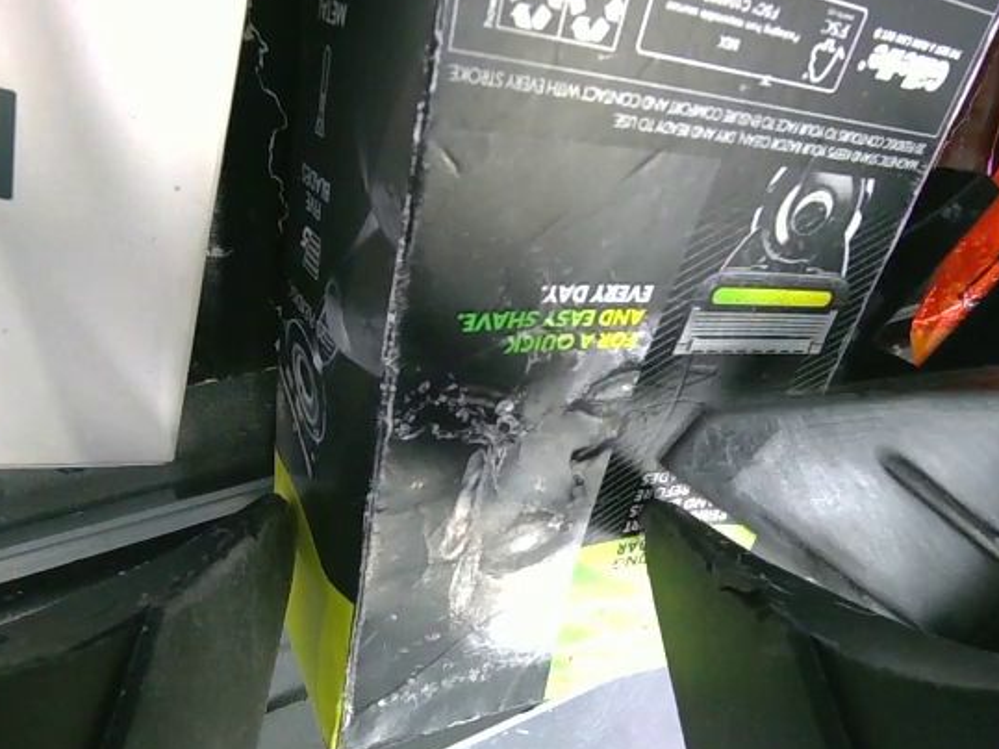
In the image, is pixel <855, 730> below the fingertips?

Yes

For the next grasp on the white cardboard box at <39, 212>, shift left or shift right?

Left

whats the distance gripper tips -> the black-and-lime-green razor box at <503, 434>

3.7 cm

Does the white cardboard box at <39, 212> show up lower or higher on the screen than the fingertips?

Higher

